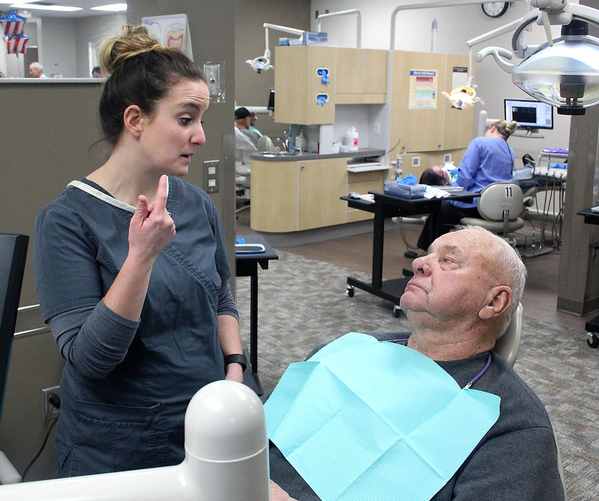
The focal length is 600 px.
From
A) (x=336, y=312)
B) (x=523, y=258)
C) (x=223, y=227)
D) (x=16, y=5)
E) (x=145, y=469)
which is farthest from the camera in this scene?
(x=523, y=258)

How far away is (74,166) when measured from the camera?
6.64 ft

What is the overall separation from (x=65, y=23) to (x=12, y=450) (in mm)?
1451

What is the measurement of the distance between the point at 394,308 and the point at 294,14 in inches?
303

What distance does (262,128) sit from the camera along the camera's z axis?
10.0 metres

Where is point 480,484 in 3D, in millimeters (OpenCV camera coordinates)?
(343, 441, 1130)

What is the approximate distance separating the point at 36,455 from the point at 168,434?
39.4 inches

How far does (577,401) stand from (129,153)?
102 inches

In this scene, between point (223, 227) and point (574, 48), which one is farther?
point (223, 227)

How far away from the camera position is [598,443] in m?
2.57

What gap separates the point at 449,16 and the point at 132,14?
7.12 metres

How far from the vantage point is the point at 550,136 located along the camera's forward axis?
712 cm

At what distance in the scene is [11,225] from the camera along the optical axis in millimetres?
1895

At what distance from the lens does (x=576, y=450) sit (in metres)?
2.52

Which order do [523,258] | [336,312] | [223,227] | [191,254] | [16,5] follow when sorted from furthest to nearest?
[523,258], [336,312], [223,227], [16,5], [191,254]

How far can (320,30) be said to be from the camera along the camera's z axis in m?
10.1

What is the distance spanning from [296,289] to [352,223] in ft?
7.23

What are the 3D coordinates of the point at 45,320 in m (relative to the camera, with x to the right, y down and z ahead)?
(-0.50, 0.14, 1.18)

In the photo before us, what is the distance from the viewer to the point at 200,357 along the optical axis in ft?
4.41

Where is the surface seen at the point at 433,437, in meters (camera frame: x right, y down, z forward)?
(0.28, 0.39, 1.24)

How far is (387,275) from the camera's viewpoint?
509 cm

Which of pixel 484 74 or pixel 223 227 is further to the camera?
pixel 484 74

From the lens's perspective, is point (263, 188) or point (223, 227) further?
point (263, 188)
